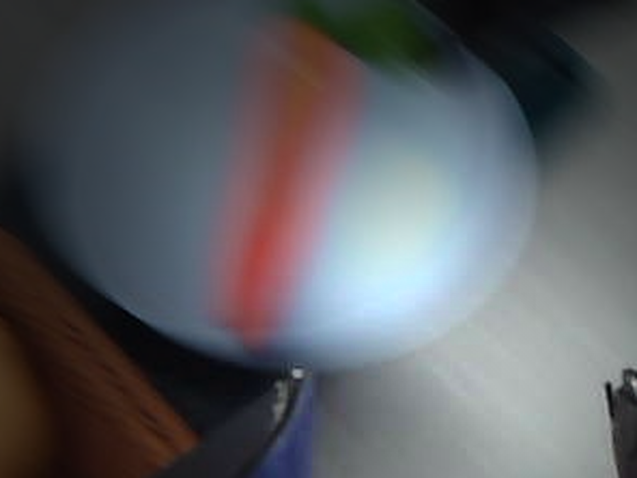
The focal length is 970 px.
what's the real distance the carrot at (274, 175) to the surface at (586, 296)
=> roughly 0.151 m
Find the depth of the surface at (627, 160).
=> roughly 0.458 m
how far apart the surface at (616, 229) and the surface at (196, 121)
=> roughly 0.204 m
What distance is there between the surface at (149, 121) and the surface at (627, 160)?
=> roughly 0.228 m
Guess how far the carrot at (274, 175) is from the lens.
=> roughly 0.451 m
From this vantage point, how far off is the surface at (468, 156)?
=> roughly 0.451 m
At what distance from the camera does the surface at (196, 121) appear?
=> roughly 0.474 m
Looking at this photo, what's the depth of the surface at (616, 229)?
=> roughly 0.438 m
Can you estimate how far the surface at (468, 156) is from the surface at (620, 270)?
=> roughly 0.088 m
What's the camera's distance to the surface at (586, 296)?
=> roughly 0.422 m
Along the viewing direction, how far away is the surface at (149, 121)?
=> roughly 0.471 m
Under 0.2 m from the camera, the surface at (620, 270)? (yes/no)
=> no
